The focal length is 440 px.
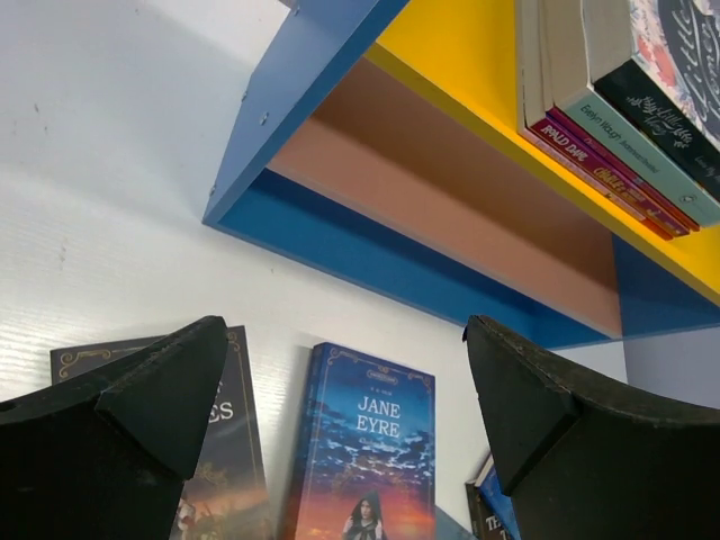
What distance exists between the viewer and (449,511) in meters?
0.50

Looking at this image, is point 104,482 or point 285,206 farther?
point 285,206

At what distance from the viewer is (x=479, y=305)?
2.010ft

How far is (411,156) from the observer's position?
1.320ft

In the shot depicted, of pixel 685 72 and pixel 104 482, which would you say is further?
pixel 685 72

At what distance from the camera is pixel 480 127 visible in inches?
10.29

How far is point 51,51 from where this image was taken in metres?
0.38

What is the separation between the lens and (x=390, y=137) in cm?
39.3

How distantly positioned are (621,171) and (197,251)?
0.35 meters

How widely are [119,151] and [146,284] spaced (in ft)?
0.41

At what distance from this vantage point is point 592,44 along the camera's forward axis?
0.24 meters

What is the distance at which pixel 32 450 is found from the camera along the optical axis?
0.208 ft

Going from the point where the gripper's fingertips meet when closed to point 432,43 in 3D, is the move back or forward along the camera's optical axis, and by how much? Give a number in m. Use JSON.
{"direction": "forward", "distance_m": 0.094}

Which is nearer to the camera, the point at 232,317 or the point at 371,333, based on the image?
the point at 232,317

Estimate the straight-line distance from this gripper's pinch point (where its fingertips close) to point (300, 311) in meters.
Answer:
0.32

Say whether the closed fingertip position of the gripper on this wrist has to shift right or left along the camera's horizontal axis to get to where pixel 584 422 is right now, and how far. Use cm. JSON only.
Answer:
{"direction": "right", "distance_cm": 4.3}

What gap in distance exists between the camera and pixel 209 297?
0.41 meters

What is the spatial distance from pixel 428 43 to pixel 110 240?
300mm

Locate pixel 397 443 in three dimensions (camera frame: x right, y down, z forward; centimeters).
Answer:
(3.4, 16.7, 43.7)

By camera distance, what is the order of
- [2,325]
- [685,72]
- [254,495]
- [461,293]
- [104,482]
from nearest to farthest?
[104,482] → [685,72] → [2,325] → [254,495] → [461,293]

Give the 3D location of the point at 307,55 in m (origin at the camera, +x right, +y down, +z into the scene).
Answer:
(-0.035, -0.141, 0.280)

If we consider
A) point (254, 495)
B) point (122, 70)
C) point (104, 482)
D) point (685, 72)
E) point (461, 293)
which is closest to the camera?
point (104, 482)

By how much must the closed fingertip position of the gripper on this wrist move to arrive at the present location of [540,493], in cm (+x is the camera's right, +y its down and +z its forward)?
(4.3, 2.9, -5.8)

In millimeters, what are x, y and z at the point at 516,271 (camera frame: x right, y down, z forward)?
(159, -5, 454)

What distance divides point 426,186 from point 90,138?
0.991 feet

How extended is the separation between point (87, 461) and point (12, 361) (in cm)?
31.6

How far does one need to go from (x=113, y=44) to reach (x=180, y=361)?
0.43 meters
